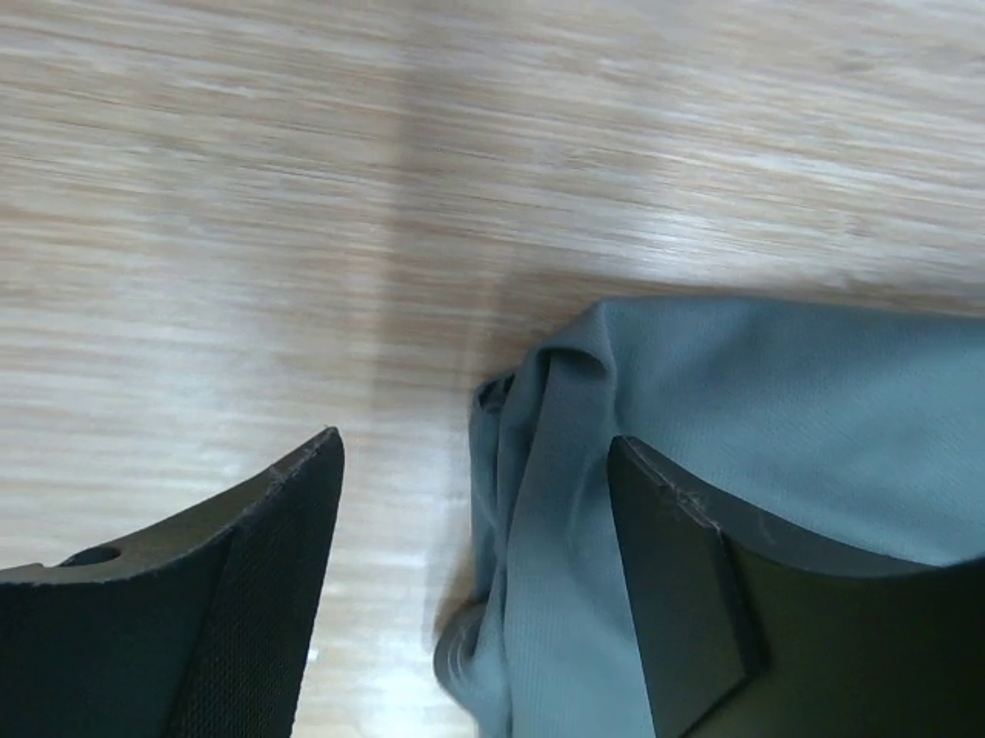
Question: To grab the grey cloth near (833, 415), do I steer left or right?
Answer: Right.

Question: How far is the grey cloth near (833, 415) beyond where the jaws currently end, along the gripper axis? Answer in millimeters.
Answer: Roughly 9 millimeters.

